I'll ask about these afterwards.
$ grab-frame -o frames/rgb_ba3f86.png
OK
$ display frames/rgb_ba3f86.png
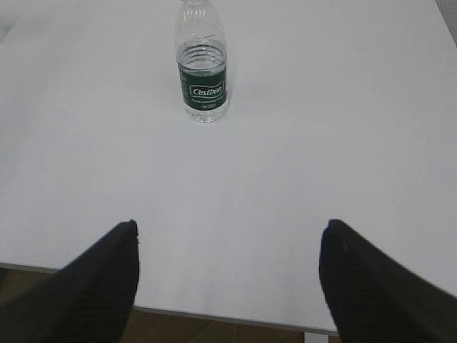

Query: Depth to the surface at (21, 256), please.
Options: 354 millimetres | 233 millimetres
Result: 354 millimetres
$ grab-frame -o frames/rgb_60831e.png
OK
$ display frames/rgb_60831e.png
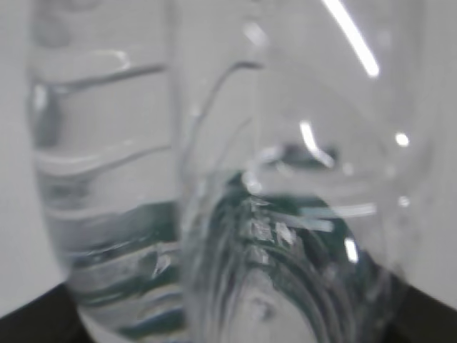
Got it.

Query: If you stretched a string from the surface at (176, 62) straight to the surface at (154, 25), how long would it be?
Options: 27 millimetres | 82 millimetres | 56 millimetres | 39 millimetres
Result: 39 millimetres
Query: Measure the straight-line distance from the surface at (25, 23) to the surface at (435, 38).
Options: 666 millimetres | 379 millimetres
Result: 379 millimetres
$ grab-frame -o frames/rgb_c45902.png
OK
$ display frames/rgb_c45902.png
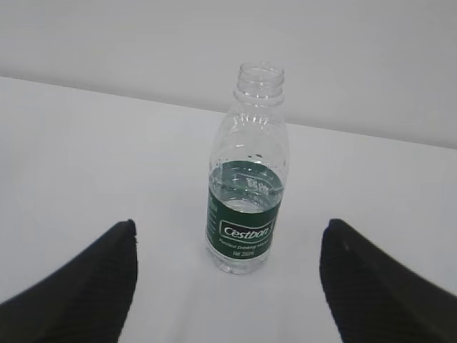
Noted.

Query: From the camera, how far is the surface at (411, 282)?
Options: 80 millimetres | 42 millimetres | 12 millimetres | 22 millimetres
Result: 80 millimetres
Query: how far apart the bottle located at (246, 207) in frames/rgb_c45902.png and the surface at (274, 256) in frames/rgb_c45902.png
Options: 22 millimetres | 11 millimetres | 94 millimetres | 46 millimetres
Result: 94 millimetres
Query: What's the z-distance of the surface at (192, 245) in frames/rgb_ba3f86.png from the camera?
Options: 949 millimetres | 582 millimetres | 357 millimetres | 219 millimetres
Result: 357 millimetres
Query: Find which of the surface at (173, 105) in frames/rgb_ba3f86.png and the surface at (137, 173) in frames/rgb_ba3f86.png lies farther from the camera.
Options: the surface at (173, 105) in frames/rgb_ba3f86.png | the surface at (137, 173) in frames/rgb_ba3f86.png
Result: the surface at (173, 105) in frames/rgb_ba3f86.png
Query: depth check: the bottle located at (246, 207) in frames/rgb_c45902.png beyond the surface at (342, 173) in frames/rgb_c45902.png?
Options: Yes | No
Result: No
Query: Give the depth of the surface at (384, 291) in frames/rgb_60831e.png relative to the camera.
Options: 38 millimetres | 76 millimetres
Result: 76 millimetres
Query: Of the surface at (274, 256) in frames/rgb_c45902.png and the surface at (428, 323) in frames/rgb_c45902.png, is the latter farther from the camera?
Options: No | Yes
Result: No
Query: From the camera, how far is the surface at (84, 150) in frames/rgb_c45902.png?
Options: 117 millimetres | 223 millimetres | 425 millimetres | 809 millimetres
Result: 425 millimetres
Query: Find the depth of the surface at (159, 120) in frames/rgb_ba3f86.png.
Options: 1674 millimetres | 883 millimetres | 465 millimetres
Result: 465 millimetres
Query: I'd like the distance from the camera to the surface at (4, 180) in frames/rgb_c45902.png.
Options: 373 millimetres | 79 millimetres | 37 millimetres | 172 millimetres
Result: 373 millimetres
